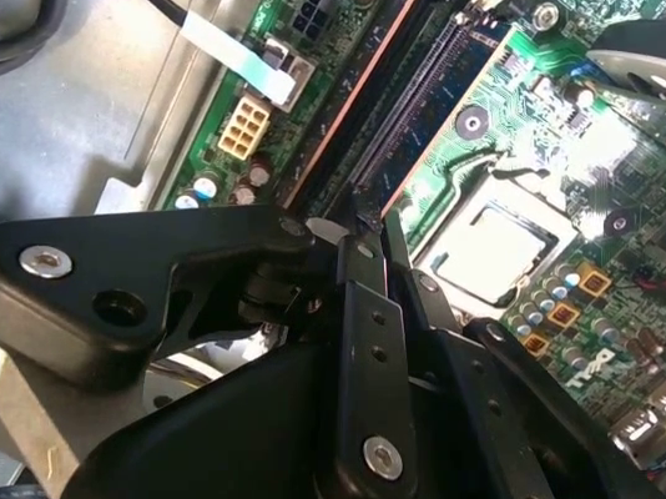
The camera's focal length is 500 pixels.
Say the depth of the surface at [424, 416]. [centimetres]
8.4 cm

Is the surface at [349, 91] less than 30 cm out from the lens? Yes or no?
Yes

The surface at [463, 438] is how far from the camera, in centimetres?
7.8 cm

What's the depth of the surface at [388, 384] in this frame, in centimetres?
7.7 cm

